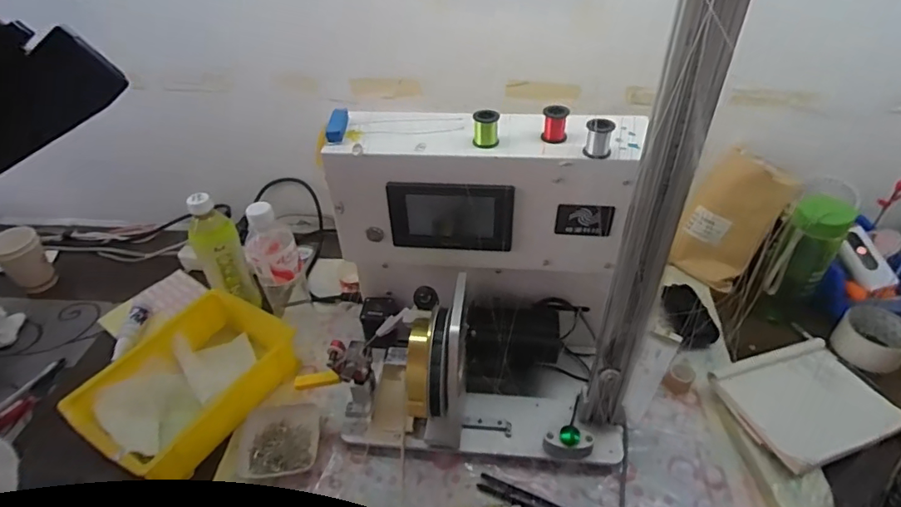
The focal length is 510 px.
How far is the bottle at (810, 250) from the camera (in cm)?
73.8
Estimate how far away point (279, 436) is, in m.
0.637
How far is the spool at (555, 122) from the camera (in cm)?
53.7
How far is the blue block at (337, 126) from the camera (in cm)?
57.0
